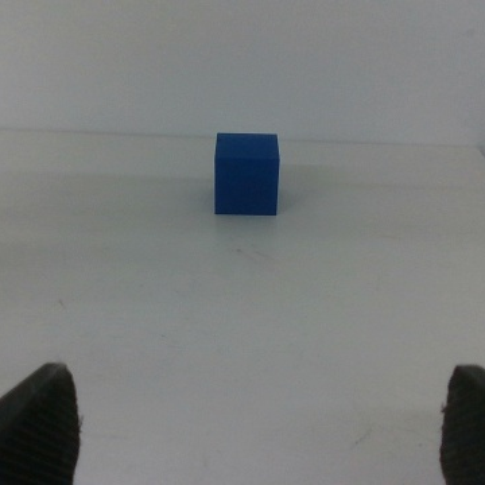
Operator: Is the blue cube less than 30 inches from where the fingers end?
Robot: yep
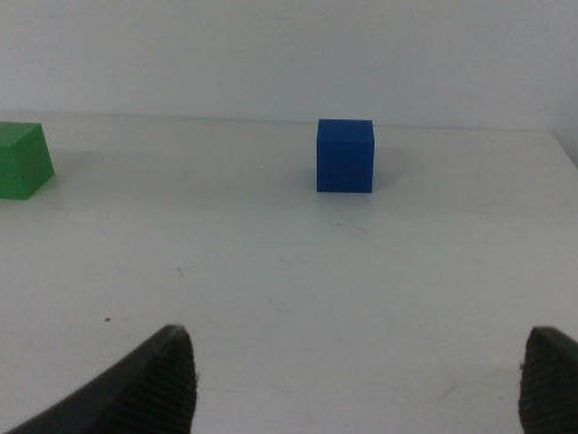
Operator: Is the green cube located at (3, 158) less than 10 inches from where the fingers end?
Robot: nope
